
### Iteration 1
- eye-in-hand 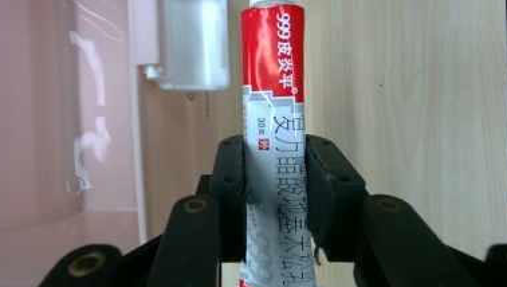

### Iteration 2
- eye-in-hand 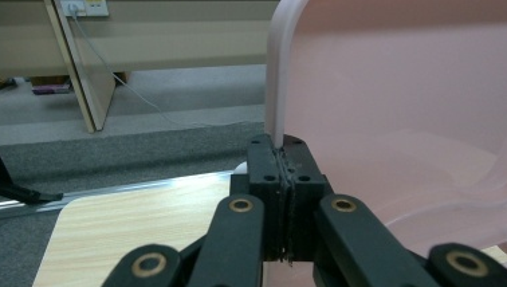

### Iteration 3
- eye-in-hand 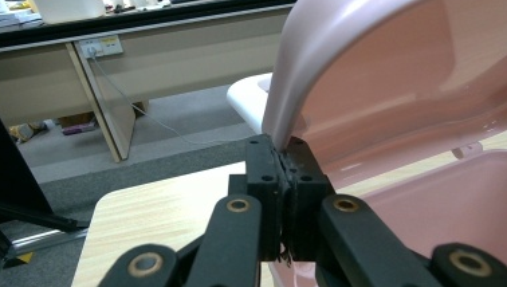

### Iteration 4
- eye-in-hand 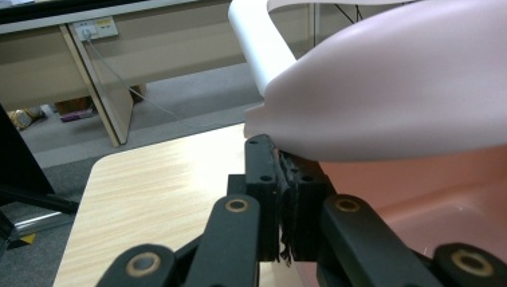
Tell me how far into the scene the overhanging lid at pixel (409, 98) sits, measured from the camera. 6.7 centimetres
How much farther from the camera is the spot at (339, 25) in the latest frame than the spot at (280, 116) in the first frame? 144.7 centimetres
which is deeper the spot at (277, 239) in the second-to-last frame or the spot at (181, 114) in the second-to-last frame the spot at (181, 114) in the second-to-last frame
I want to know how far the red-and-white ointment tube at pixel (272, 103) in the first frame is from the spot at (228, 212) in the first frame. 3.3 centimetres
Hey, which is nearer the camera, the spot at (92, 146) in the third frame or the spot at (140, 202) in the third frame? the spot at (140, 202) in the third frame
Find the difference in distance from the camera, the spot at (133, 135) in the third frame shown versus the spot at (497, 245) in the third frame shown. 163.2 centimetres
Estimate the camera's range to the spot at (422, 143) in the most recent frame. 6.8 centimetres
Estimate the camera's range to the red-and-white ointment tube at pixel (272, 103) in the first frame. 8.5 centimetres
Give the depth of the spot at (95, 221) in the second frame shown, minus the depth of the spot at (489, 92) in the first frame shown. 14.3 centimetres
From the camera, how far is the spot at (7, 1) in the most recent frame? 125.1 centimetres
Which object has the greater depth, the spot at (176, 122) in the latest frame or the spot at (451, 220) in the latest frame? the spot at (176, 122) in the latest frame
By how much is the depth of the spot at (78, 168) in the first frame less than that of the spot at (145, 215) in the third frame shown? 13.5 centimetres
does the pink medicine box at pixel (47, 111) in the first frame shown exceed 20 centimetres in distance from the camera yes
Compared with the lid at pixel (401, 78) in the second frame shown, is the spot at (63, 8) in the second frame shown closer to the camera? no
